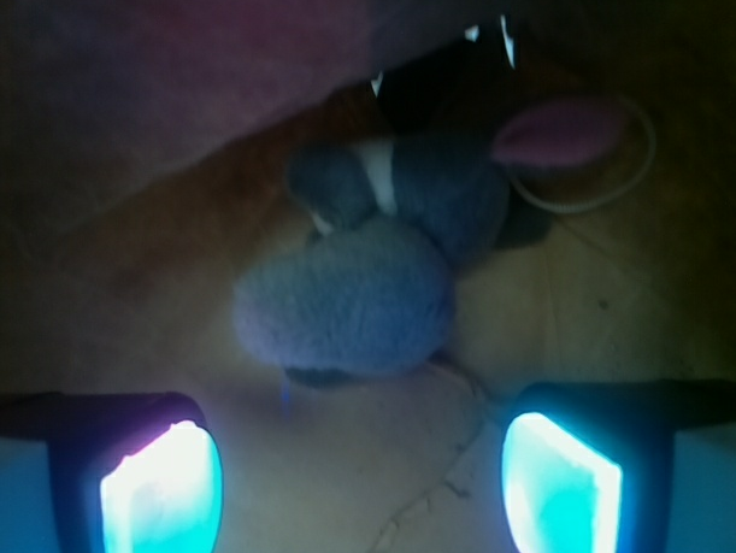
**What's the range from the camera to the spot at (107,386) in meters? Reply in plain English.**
In this image, the depth of the spot at (107,386) is roughly 0.095 m.

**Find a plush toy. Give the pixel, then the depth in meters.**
(366,275), 0.057 m

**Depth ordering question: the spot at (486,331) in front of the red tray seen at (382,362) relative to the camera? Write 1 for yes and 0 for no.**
I can't find the red tray in this picture.

